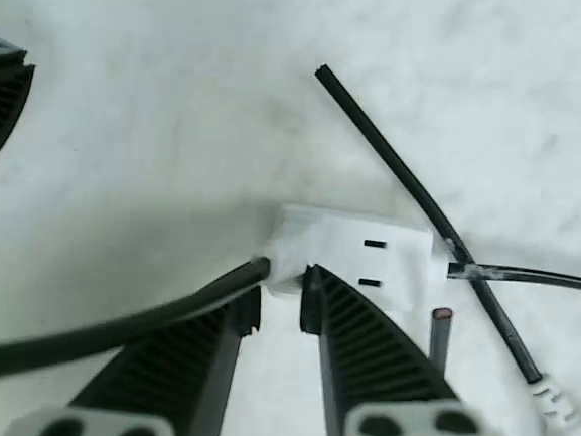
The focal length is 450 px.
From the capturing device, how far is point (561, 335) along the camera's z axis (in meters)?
0.167

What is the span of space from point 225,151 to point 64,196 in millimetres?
59

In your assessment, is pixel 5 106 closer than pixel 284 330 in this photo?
Yes

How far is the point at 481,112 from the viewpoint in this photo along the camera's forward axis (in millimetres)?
164

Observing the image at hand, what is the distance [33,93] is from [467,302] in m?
0.174

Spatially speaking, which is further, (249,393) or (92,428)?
(249,393)

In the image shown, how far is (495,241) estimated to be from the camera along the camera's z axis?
6.53 inches

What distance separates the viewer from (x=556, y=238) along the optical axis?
6.52 inches

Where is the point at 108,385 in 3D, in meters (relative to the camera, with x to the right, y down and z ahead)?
(-0.034, 0.032, 0.086)

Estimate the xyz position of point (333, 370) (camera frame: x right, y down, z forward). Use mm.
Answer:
(9, 31, 93)

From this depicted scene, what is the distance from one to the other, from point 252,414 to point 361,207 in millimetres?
86

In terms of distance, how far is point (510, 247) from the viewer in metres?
0.166

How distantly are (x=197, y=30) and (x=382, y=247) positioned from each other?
100 millimetres

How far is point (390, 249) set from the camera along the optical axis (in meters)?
0.154

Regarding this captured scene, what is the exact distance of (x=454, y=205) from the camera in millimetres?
165

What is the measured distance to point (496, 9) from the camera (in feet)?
0.535

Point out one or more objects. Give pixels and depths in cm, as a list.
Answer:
- small white plug [564, 425]: 15.9 cm
- white outlet socket [348, 253]: 15.3 cm
